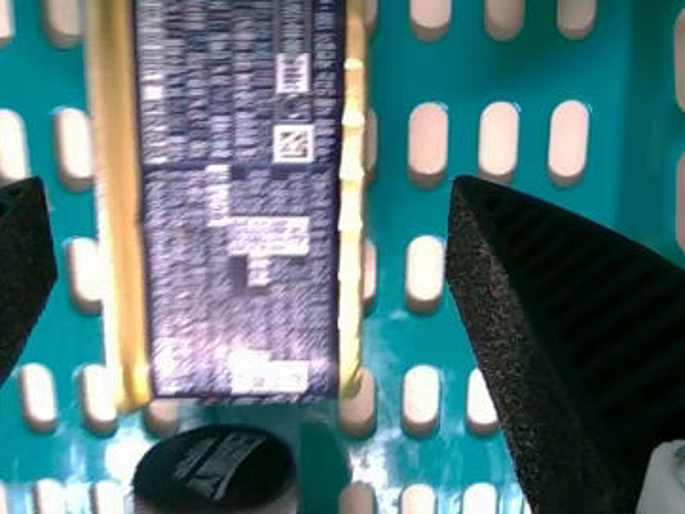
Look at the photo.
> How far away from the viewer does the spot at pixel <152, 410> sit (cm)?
Roughly 21.3 cm.
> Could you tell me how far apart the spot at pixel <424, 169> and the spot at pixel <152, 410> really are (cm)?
Roughly 10.3 cm.
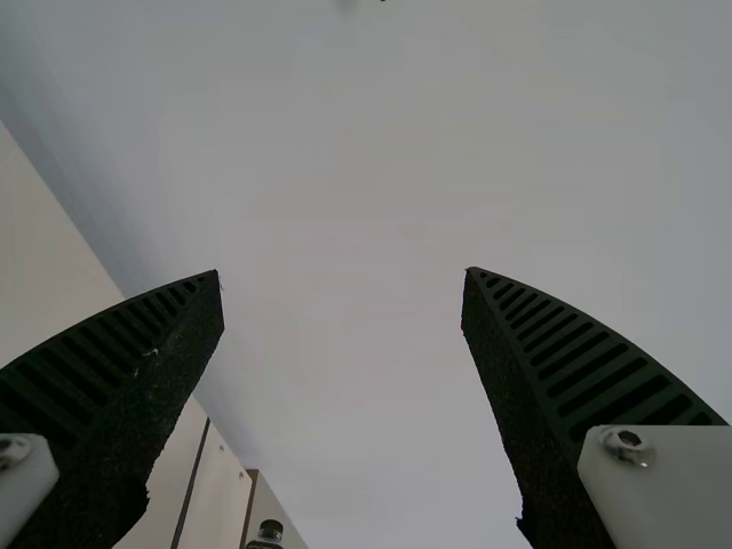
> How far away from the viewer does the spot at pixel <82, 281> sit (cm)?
Roughly 51.3 cm.
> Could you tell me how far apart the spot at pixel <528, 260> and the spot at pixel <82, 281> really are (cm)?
Roughly 53.3 cm.
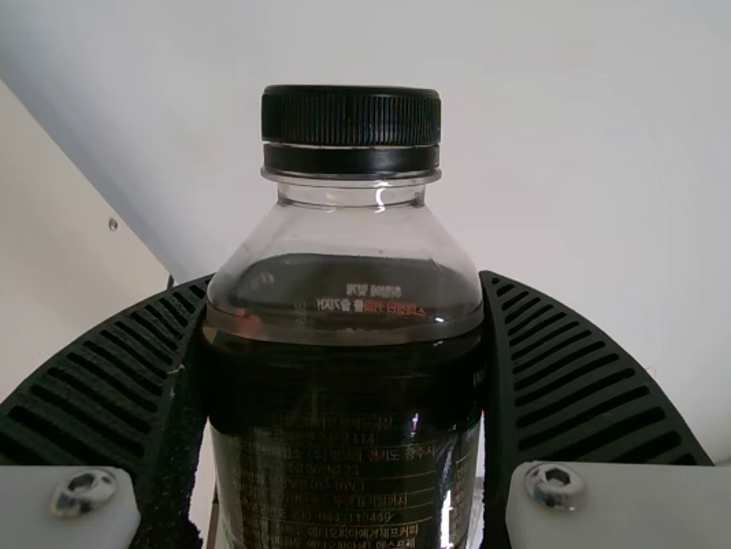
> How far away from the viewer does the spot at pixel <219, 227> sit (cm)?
Roughly 70.3 cm.
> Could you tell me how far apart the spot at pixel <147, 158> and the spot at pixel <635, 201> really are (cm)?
Roughly 56.7 cm.
